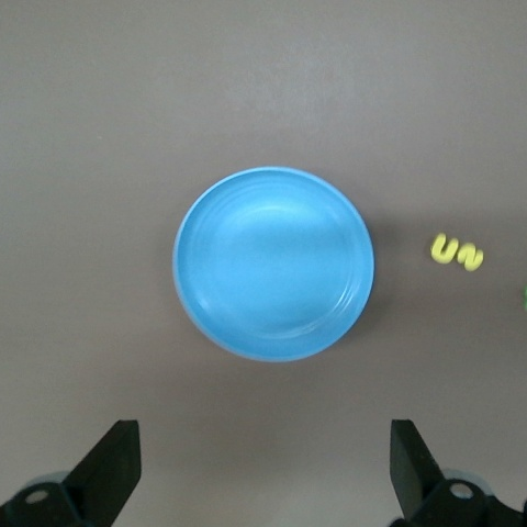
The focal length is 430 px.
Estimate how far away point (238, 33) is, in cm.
38.6
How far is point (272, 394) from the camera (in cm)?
48.3
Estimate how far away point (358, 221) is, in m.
0.402
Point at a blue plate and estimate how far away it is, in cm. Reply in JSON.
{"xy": [273, 249], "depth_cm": 43.2}
